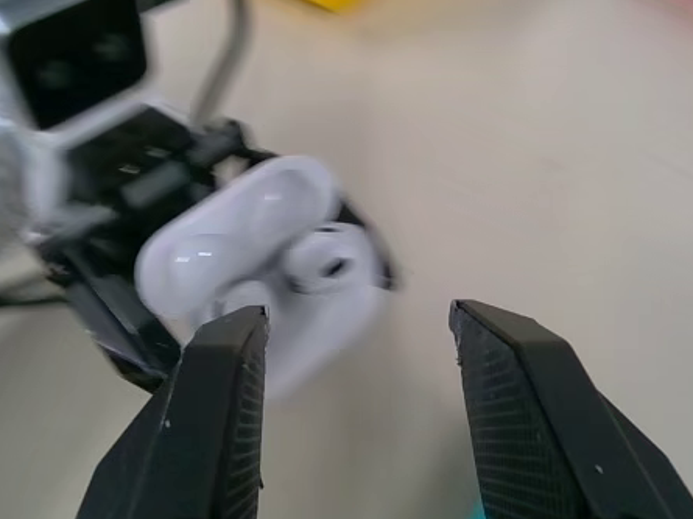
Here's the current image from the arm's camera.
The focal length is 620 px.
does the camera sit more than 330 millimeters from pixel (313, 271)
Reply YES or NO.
NO
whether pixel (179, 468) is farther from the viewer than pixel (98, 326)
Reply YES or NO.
NO
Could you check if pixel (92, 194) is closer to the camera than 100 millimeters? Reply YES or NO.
NO
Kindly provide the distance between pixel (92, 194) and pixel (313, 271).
78 millimeters
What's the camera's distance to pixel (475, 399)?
92 millimeters
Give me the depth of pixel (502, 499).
78 millimeters
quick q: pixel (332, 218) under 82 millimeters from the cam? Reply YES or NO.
NO
